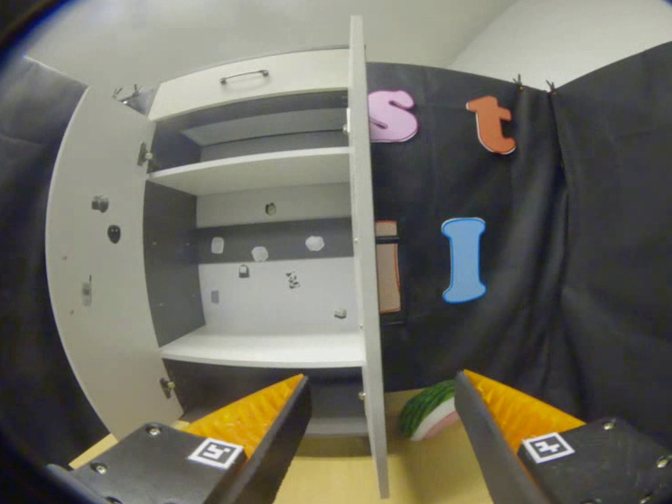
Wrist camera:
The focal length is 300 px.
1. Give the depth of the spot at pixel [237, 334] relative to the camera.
Around 0.747 metres.
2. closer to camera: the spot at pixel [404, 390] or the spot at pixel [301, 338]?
The spot at pixel [301, 338].
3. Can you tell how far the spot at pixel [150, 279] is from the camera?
Around 0.557 metres.
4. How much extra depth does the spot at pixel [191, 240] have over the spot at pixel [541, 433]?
Around 0.692 metres.
